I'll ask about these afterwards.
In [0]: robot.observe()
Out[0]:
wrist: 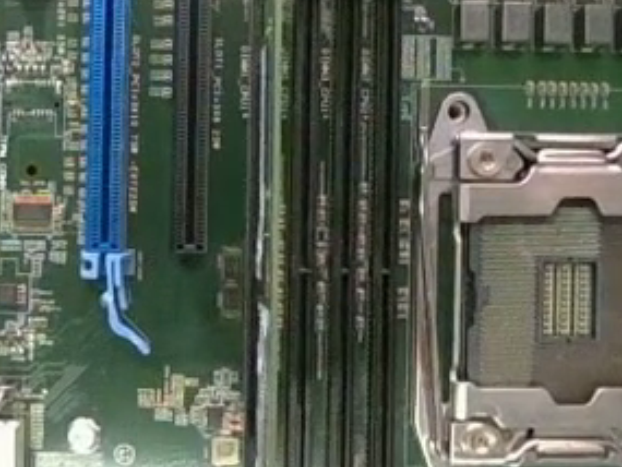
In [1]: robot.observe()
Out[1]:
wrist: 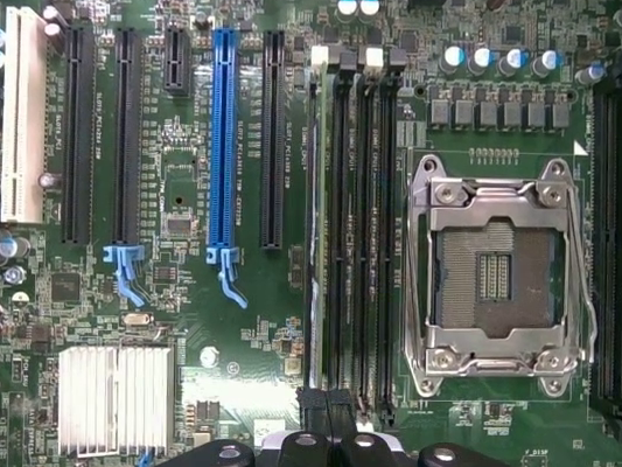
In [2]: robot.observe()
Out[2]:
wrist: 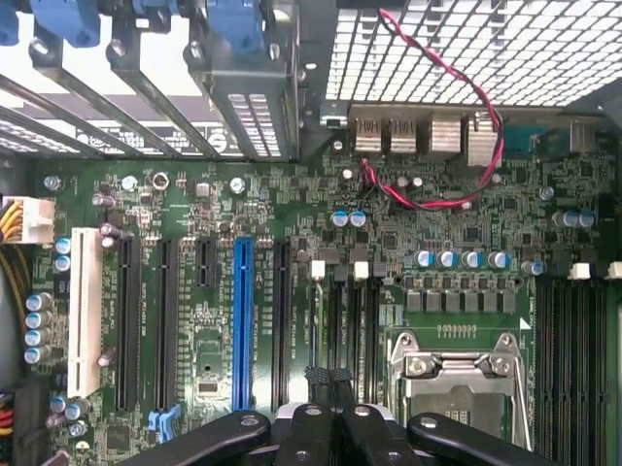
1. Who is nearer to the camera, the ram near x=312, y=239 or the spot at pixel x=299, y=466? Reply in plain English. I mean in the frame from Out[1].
Between the spot at pixel x=299, y=466 and the ram near x=312, y=239, the nearer to the camera turns out to be the spot at pixel x=299, y=466.
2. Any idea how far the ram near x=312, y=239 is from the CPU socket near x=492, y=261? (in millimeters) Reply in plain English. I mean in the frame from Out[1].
The Euclidean distance from the ram near x=312, y=239 to the CPU socket near x=492, y=261 measures 77 millimeters.
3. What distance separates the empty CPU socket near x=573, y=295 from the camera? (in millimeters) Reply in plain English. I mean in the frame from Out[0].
From the look of it, the empty CPU socket near x=573, y=295 is 225 millimeters from the camera.
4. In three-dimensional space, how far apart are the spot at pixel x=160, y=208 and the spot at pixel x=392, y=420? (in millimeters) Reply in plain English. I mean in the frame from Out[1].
The real-world distance between the spot at pixel x=160, y=208 and the spot at pixel x=392, y=420 is approximately 132 millimeters.
